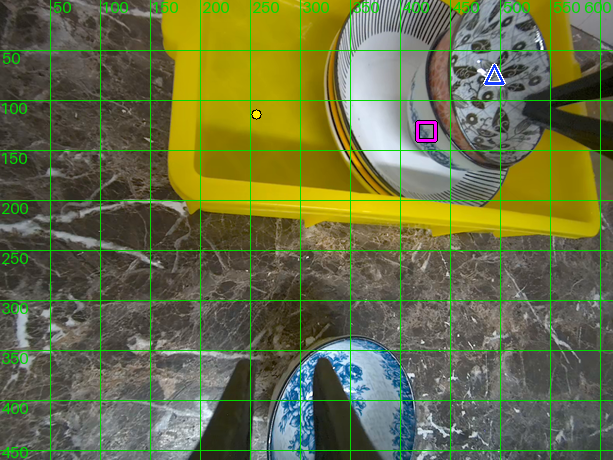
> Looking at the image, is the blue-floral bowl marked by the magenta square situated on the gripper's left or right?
Right, judging by the image.
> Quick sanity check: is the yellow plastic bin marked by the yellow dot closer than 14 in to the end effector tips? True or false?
true
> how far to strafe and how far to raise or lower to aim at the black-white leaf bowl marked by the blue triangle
Translate 7.7 in to the right and 3.8 in up.
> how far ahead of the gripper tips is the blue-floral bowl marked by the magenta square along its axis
6.4 in or so.
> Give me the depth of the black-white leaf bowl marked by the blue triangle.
Its depth is about 9.3 in.
